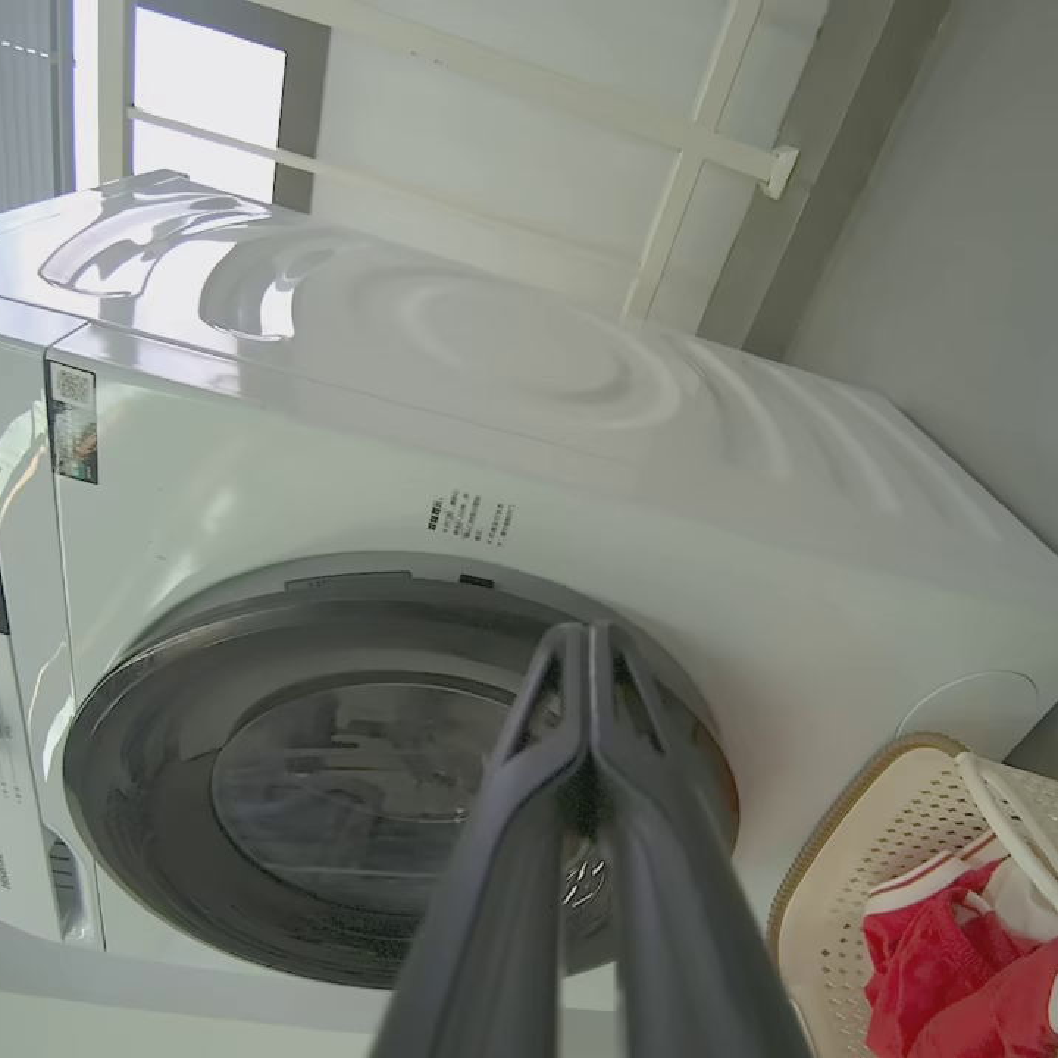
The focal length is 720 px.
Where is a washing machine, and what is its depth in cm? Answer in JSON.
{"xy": [268, 460], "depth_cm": 39.1}
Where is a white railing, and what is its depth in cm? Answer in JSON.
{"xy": [686, 134], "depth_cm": 106.0}
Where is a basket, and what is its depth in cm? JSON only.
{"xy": [927, 795], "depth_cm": 52.1}
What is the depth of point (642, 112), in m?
1.030
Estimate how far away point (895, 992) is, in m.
0.470
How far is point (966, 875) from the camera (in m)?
0.510
